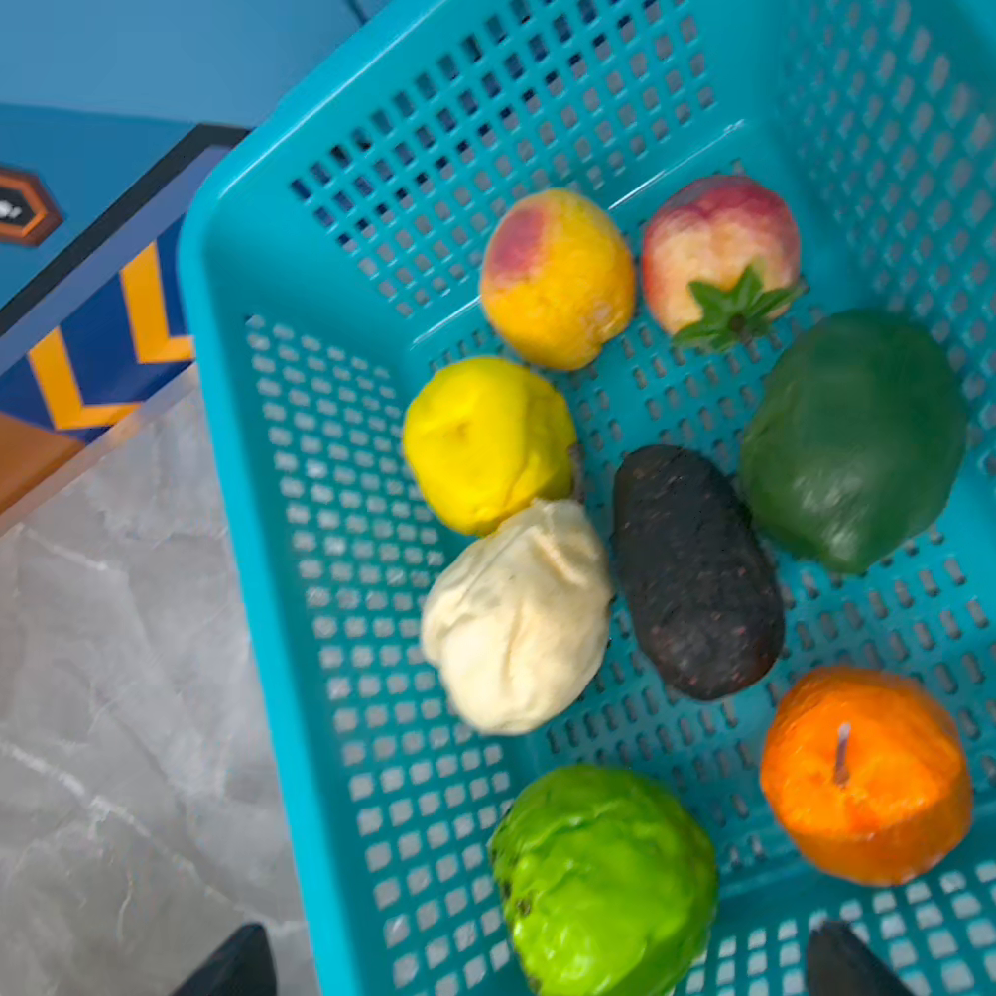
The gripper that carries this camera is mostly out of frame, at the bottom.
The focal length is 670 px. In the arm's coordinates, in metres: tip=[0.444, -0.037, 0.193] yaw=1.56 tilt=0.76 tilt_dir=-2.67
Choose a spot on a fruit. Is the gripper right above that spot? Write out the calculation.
Fruit: at (697, 572)
Where the gripper would land: (721, 804)
Offset right in the image ≈ 0.005 m (measured in the arm's xy plane; from this camera angle, the point appears left of the landing spot)
Offset up in the image ≈ 0.074 m
Image right, in the arm's axes = (cos(yaw), sin(yaw)) = (cos(1.56), sin(1.56)) = (0.011, 1.000)
Image up, in the arm's axes = (-sin(yaw), cos(yaw)) = (-1.000, 0.011)
Move = offset right × image right + offset up × image up = 0.005 × (0.011, 1.000) + 0.074 × (-1.000, 0.011) = (-0.074, 0.006) m
Goal = tip + move = (0.444, -0.037) + (-0.074, 0.006) = (0.370, -0.031) m
Length of the move = √((-0.074)² + 0.006²) = 0.074 m
Lined up (within 0.02 m)? 0.074 ≥ 0.02, so no
